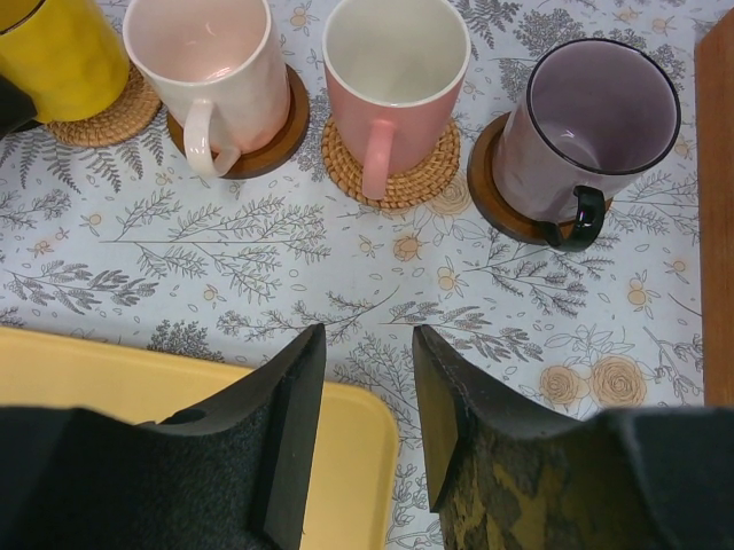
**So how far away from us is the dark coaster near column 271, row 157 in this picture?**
333 mm

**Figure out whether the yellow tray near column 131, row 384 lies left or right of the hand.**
left

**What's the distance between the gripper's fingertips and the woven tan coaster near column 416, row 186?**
208 mm

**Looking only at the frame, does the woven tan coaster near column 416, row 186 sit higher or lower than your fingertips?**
higher

